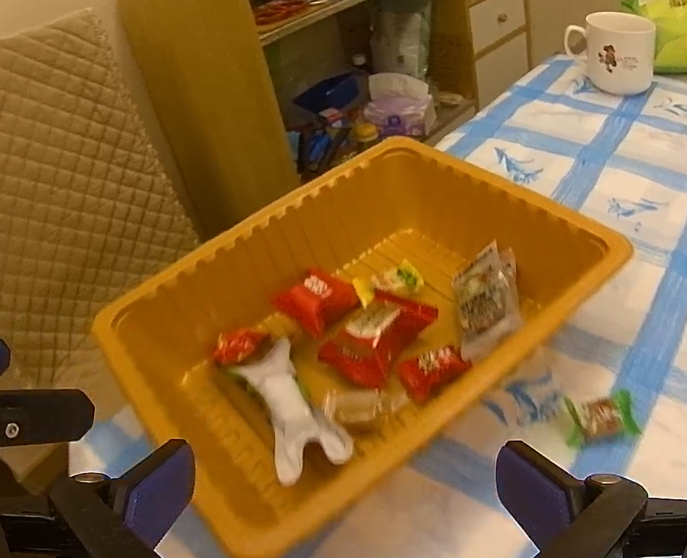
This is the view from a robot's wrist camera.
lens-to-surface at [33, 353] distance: 33.5 in.
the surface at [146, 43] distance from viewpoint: 38.7 in.
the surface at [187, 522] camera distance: 11.5 in.
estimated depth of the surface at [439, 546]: 10.2 in.
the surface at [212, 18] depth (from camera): 32.3 in.
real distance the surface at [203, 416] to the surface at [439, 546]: 6.8 in.
